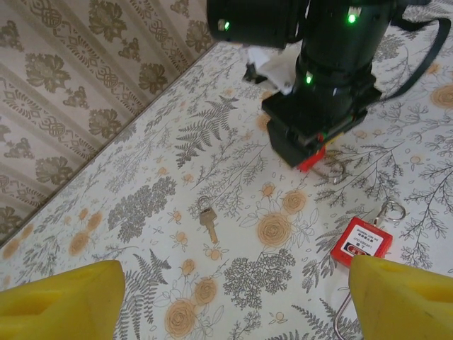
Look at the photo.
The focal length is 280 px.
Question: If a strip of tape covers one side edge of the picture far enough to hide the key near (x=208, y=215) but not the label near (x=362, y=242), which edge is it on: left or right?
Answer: left

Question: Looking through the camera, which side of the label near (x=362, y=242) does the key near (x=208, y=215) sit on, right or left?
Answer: left

